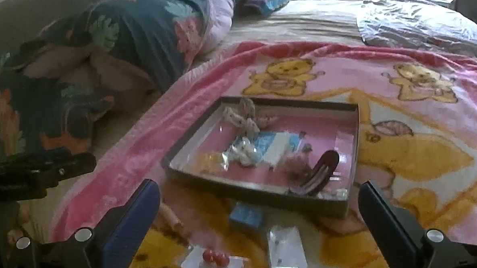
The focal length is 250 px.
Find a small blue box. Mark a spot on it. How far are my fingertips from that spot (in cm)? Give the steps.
Where the fingertips would meet: at (260, 183), depth ~ 12.9 cm
Small blue box: at (248, 218), depth ~ 29.1 cm
Ahead = object depth - fingertip depth = 29.1 - 12.9 = 16.2 cm
Right of the fingertips ~ -1.3 cm
Down from the fingertips ~ 9.3 cm
Distance = sqrt(ahead**2 + right**2 + down**2) = sqrt(16.2**2 + (-1.3)**2 + 9.3**2) = 18.7 cm
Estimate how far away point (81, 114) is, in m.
0.478
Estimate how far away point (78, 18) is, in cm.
48.8
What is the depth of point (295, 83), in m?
0.615
